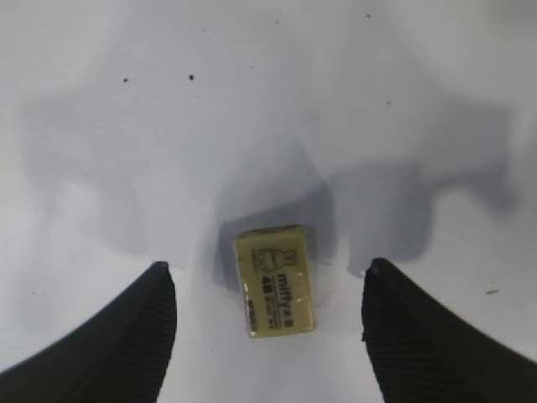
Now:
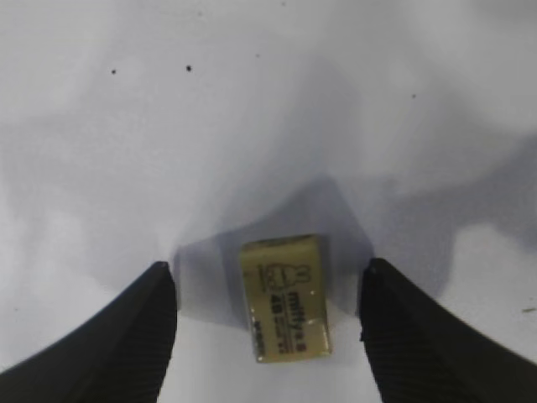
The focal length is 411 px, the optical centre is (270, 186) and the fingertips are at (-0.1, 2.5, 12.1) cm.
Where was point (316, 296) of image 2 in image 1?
[302, 277]
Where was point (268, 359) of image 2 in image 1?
[260, 334]
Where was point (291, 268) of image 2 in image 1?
[280, 252]
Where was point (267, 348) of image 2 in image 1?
[258, 324]
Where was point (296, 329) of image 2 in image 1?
[284, 307]
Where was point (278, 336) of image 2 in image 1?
[268, 313]
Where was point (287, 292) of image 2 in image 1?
[276, 274]
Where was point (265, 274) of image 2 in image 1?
[257, 258]
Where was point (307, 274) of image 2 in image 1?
[294, 258]
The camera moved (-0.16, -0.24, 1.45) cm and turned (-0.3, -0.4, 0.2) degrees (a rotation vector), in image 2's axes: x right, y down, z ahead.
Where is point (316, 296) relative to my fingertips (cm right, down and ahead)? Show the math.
In image 1: (302, 277)
Lens distortion: small
Corrected for the turn = (302, 277) rotated by (0.3, 0.4, -0.2) degrees = (305, 275)
Disparity in y = 275 - 296 = -21 px
Pixels from centre = 275 - 186 = 89 px
Depth = (focal length × move down - pixels from centre × move ahead) / disparity = (411 × (-0.24) - 89 × 1.45) / (-21) = (-98.64 - 129.05) / (-21) = -227.69 / (-21) = 10.8 cm
Right of the camera = (x - centre x) × depth / focal length = (316 - 270) × 10.8 / 411 = 1.2 cm
Down from the camera = (y - centre y) × depth / focal length = (296 - 186) × 10.8 / 411 = 2.9 cm
From the fingertips = (right, down, depth) - fingertips = (1.2, 2.9, 10.8) - (-0.1, 2.5, 12.1) = (1.3, 0.4, -1.3) cm
Between the fingers? yes
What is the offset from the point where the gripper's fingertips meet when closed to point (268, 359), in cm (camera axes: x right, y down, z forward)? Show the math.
In image 1: (260, 334)
Lens distortion: small
Corrected for the turn = (260, 334) rotated by (0.3, 0.4, -0.2) degrees = (263, 332)
Disparity in y = 332 - 359 = -27 px
Pixels from centre = 332 - 186 = 146 px
Depth = (focal length × move down - pixels from centre × move ahead) / disparity = (411 × (-0.24) - 146 × 1.45) / (-27) = (-98.64 - 211.7) / (-27) = -310.34 / (-27) = 11.5 cm
Right of the camera = (x - centre x) × depth / focal length = (268 - 270) × 11.5 / 411 = -0.1 cm
Down from the camera = (y - centre y) × depth / focal length = (359 - 186) × 11.5 / 411 = 4.8 cm
From the fingertips = (right, down, depth) - fingertips = (-0.1, 4.8, 11.5) - (-0.1, 2.5, 12.1) = (0.0, 2.3, -0.6) cm
Between the fingers? no
